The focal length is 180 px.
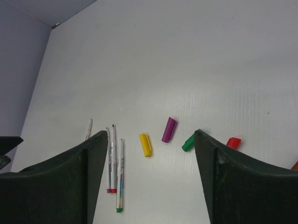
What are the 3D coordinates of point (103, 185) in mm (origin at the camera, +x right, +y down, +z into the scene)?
(-96, 141, 361)

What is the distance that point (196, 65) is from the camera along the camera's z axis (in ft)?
0.997

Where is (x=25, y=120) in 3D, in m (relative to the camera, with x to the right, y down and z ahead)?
(-0.503, 0.024, 0.717)

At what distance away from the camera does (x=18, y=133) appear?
0.722 m

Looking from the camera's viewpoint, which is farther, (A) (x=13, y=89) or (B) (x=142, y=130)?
(A) (x=13, y=89)

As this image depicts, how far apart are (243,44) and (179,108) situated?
0.133 m

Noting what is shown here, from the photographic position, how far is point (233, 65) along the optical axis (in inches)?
10.46

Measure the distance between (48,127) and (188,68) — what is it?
0.486 meters

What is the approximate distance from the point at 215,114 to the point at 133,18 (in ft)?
1.085

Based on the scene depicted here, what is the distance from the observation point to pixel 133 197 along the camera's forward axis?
1.025 feet

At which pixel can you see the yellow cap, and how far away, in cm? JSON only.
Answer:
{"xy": [145, 145], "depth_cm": 31.6}

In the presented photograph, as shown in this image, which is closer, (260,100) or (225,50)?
(260,100)

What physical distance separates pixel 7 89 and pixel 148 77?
0.644 meters

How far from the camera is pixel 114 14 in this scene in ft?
1.676

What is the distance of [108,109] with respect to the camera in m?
0.414

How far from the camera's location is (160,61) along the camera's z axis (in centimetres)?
35.6

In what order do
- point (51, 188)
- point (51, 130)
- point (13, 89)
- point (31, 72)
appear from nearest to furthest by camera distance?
point (51, 188)
point (51, 130)
point (13, 89)
point (31, 72)

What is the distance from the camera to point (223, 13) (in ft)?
0.979
